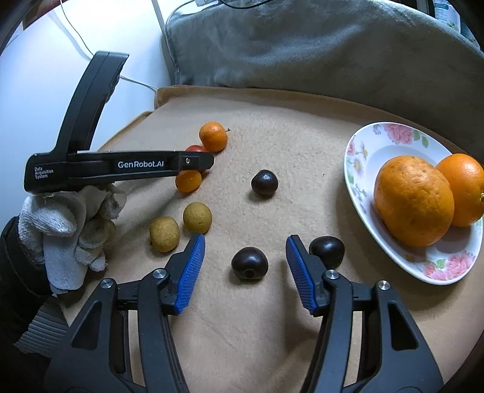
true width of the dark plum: 2.5 centimetres.
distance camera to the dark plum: 11.2 centimetres.
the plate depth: 12.3 centimetres.
